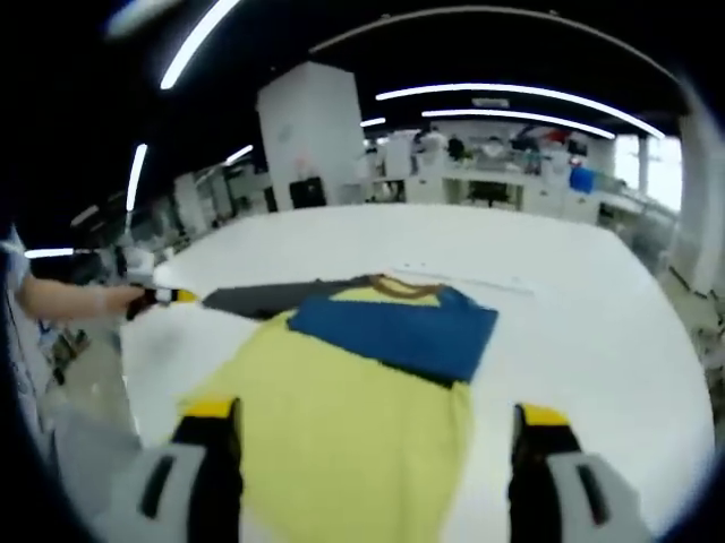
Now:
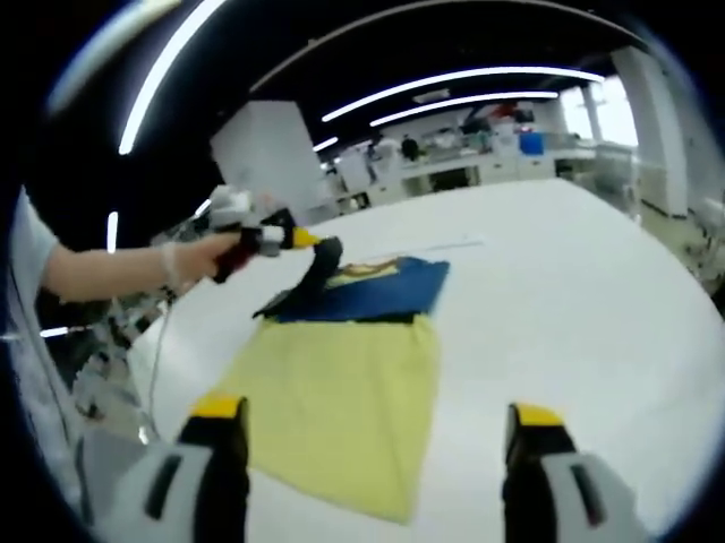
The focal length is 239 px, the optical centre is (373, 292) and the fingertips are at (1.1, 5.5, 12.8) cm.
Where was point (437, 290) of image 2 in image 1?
[482, 350]
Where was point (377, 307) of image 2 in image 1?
[411, 353]
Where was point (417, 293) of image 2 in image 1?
[459, 351]
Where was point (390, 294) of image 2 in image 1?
[427, 341]
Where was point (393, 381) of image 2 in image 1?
[417, 455]
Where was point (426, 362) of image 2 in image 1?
[457, 446]
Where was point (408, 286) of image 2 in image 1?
[449, 336]
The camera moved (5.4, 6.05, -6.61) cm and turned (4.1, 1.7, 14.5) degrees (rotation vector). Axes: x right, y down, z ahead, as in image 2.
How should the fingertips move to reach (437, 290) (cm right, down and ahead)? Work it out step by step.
In image 1: (482, 350)
Lens distortion: too large to triangulate
Depth by eye ≈ 34.8 cm
Right of the camera ≈ 9.6 cm
Down from the camera ≈ -0.3 cm
From the fingertips = (right, down, depth) - fingertips = (9.6, -0.3, 34.8) - (1.1, 5.5, 12.8) = (8.5, -5.8, 22.0) cm
Between the fingers? no
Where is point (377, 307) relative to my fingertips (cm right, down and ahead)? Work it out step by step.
In image 1: (411, 353)
Lens distortion: small
Corrected for the turn = (411, 353) rotated by (-4.1, -1.7, -14.5) degrees = (421, 360)
Shift in y = 360 - 307 = 53 px
Pixels from centre = 360 - 292 = 68 px
Depth = (focal length * move down - pixels from centre * move ahead) / shift = (239 * 6.05 - 68 * (-6.61)) / 53 = (1445.95 - (-449.48)) / 53 = 1895.43 / 53 = 35.8 cm
Right of the camera = (x - centre x) * depth / focal length = (377 - 373) * 35.8 / 239 = 0.6 cm
Down from the camera = (y - centre y) * depth / focal length = (307 - 292) * 35.8 / 239 = 2.2 cm
From the fingertips = (right, down, depth) - fingertips = (0.6, 2.2, 35.8) - (1.1, 5.5, 12.8) = (-0.5, -3.3, 23.0) cm
Between the fingers? no
